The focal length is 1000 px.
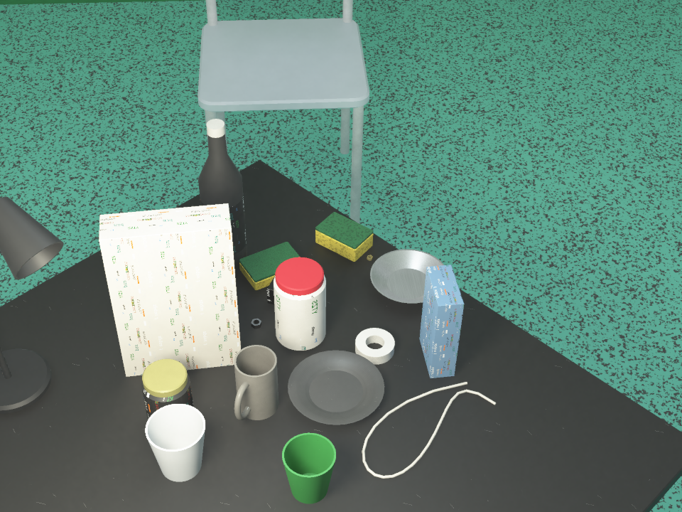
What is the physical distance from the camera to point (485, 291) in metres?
2.688

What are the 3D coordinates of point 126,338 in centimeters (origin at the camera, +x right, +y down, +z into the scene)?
(-33.9, 13.1, 158.3)

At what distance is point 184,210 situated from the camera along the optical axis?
1.491 meters

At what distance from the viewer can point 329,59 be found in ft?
8.787

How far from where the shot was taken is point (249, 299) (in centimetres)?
178.0

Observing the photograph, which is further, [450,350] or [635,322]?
[635,322]

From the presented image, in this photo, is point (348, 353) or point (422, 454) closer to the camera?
point (422, 454)

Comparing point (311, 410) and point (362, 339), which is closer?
point (311, 410)

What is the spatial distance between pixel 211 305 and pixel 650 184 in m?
1.893

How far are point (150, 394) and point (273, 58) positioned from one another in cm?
138.8

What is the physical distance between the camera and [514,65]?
3.536 metres

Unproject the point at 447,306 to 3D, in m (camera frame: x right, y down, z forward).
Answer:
(0.163, 0.078, 1.538)

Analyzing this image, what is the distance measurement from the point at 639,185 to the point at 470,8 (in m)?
1.159

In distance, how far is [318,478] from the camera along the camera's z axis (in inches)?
55.64

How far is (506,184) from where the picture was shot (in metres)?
3.033

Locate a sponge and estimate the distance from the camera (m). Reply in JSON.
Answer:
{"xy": [266, 264], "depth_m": 1.808}

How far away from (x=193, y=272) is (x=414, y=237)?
140.5 cm

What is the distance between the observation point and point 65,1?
381.0cm
